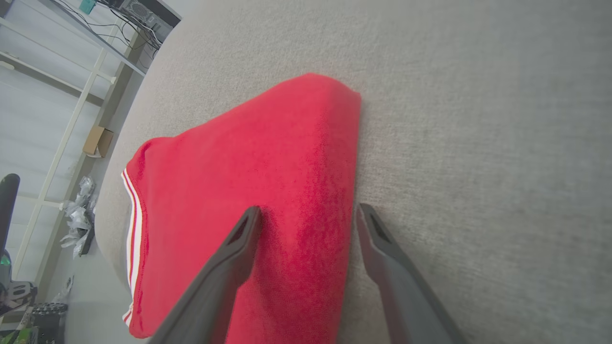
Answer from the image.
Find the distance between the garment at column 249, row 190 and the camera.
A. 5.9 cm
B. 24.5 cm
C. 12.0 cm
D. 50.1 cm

C

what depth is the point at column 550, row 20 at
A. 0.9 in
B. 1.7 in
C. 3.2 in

C

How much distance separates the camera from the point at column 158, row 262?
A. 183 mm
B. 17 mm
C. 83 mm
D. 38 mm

A

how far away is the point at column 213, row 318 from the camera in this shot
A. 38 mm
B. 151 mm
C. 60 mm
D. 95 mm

C

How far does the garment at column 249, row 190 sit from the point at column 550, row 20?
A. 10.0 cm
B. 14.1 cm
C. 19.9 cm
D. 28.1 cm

B

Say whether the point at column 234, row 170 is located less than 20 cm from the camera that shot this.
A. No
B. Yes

B

